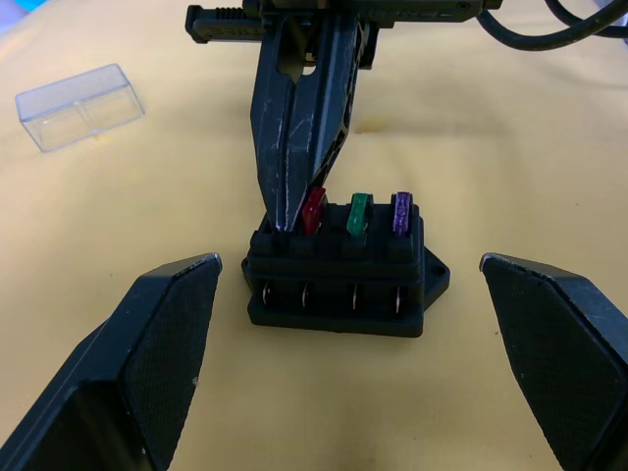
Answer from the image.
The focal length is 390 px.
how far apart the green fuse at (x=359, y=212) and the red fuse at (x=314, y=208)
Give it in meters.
Roughly 0.015 m.
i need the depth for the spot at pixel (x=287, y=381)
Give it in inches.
Roughly 5.2 in.
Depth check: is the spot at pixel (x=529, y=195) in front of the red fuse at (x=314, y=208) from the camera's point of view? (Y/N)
N.
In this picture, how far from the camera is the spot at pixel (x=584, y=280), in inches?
Roughly 2.9 in.
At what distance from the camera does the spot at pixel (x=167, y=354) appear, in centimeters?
Roughly 7.0 cm.
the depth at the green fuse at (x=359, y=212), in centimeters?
Roughly 12.9 cm.
